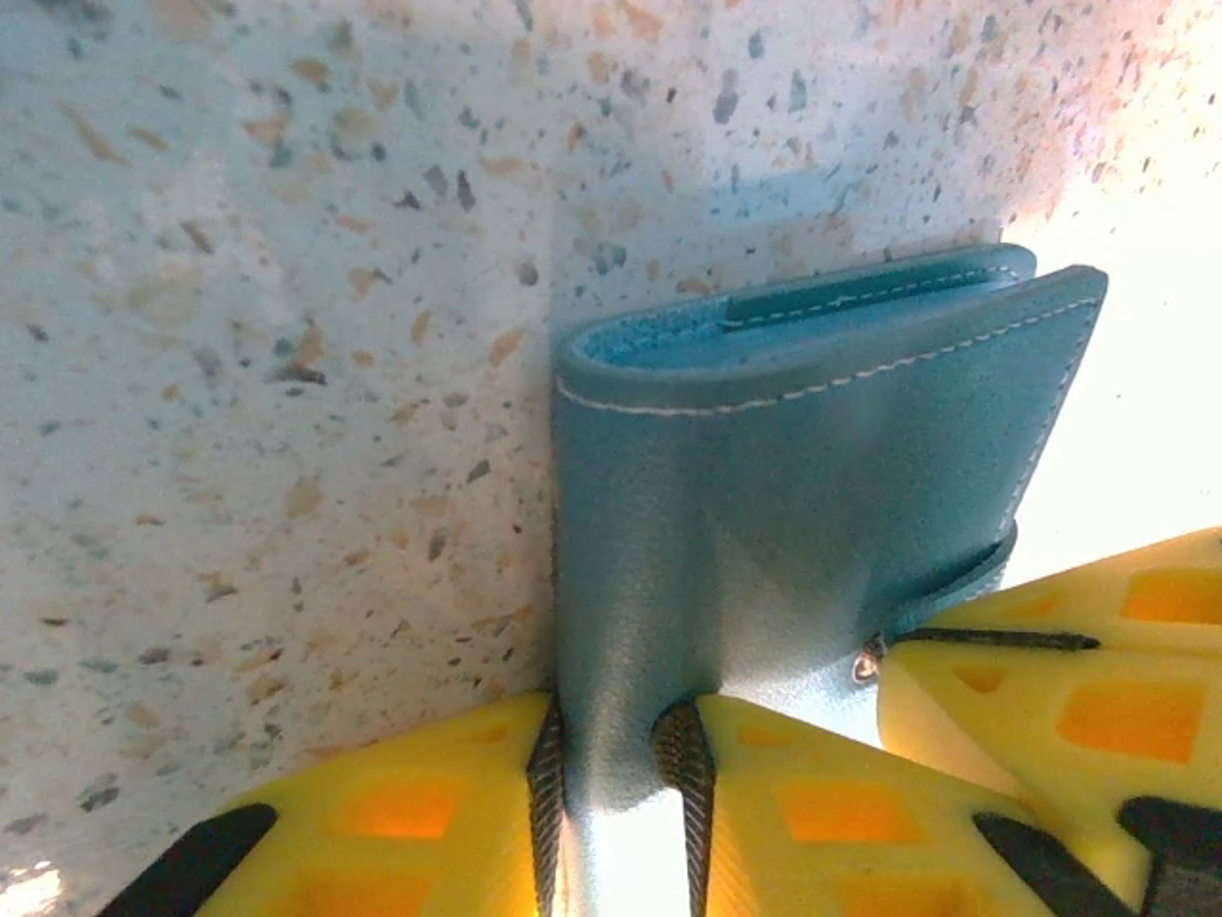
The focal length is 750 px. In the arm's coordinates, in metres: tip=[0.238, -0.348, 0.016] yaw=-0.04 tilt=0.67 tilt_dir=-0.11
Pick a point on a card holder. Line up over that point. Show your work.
Card holder: pixel (764, 497)
Where the gripper would land: (621, 730)
Gap right in the image ~ 0.011 m
Gap up in the image ~ 0.036 m
Image right, in the arm's axes = (cos(yaw), sin(yaw)) = (cos(-0.04), sin(-0.04)) = (0.999, -0.040)
Image up, in the arm's axes = (-sin(yaw), cos(yaw)) = (0.040, 0.999)
Move = gap right * image right + gap up * image up = 0.011 * (0.999, -0.040) + 0.036 * (0.040, 0.999) = (0.012, 0.036) m
Goal = tip + move = (0.238, -0.348) + (0.012, 0.036) = (0.250, -0.312) m
Distance to move = sqrt(0.012**2 + 0.036**2) = 0.038 m
Lined up to begin with (within 0.02 m)? 0.038 >= 0.02, so no
